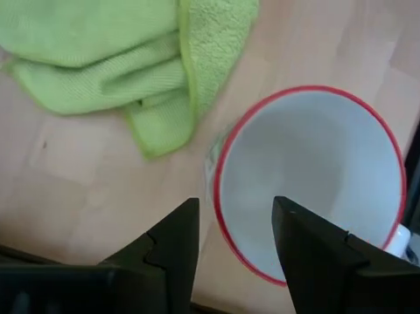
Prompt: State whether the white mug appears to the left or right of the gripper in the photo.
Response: right

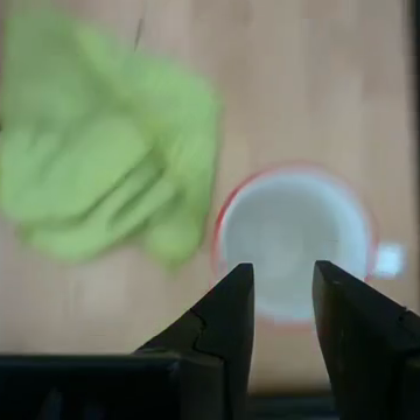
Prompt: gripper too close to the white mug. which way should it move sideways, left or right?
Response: left

